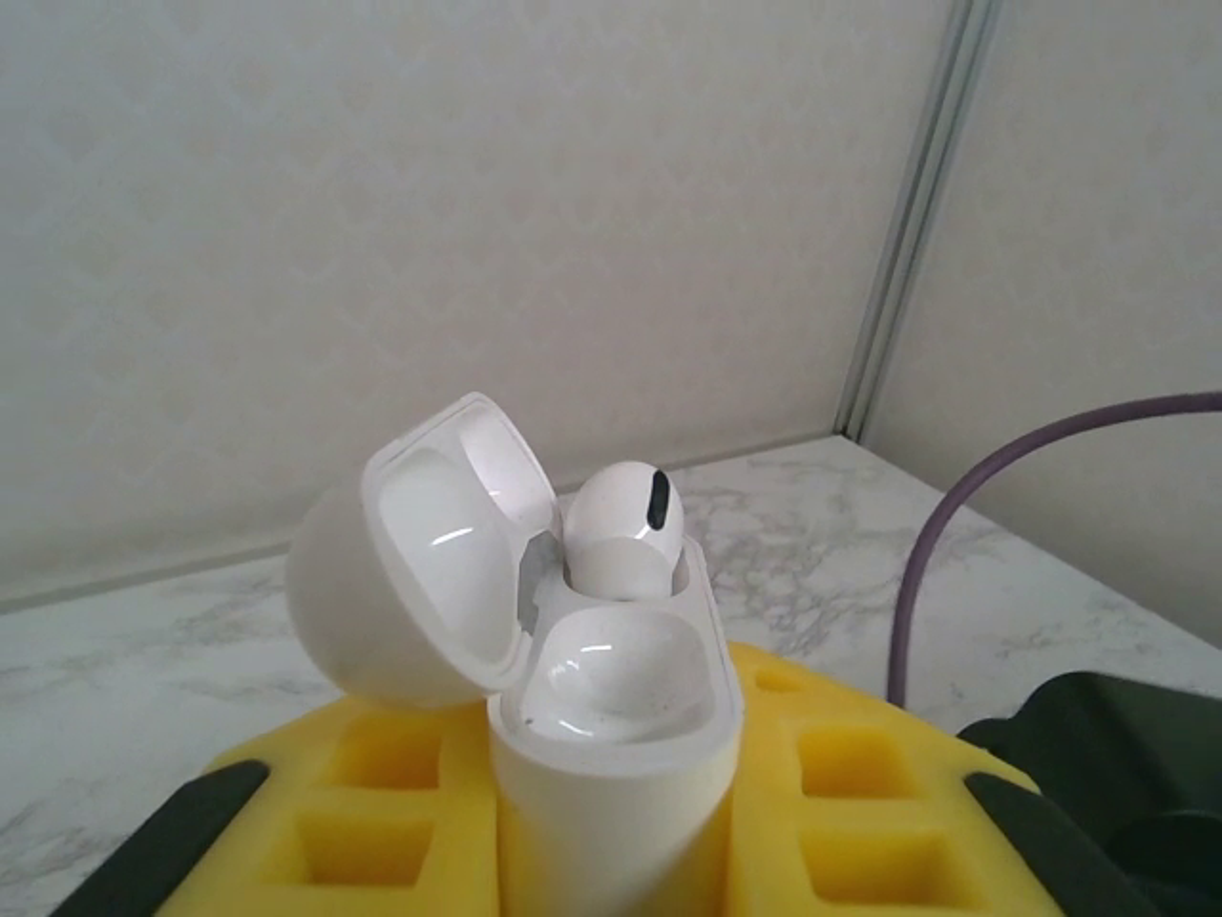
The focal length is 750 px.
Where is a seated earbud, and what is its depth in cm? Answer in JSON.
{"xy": [621, 526], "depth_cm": 8.7}
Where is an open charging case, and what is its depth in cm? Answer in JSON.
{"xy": [611, 801], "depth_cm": 5.4}
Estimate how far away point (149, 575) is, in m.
0.555
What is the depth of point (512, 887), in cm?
6.1
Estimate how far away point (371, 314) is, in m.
0.574
